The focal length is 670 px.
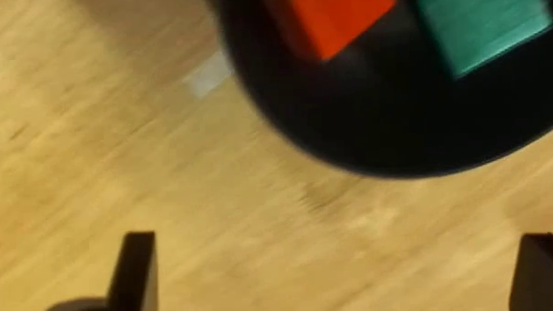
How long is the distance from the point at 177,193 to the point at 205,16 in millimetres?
89

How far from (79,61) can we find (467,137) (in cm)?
16.6

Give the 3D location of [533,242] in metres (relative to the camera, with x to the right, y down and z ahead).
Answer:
(0.058, 0.020, 0.156)

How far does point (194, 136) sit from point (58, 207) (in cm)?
7.5

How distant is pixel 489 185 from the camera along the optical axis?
0.371 meters

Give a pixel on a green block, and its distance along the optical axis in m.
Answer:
[484, 7], 0.275 m

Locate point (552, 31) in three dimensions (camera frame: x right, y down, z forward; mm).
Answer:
(109, -49, 280)

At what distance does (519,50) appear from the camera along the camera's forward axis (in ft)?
0.933

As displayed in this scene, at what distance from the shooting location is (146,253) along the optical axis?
0.139 m

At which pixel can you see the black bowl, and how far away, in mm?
(420, 135), 284 mm

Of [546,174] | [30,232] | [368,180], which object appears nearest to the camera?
[30,232]

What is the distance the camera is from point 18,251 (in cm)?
32.4

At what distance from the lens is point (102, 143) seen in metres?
0.307

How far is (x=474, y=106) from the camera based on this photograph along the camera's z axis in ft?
0.934

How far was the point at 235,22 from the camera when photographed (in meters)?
0.241

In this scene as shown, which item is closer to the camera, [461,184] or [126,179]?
[126,179]

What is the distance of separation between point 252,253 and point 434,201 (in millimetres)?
102

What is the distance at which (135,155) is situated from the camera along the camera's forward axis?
1.031ft
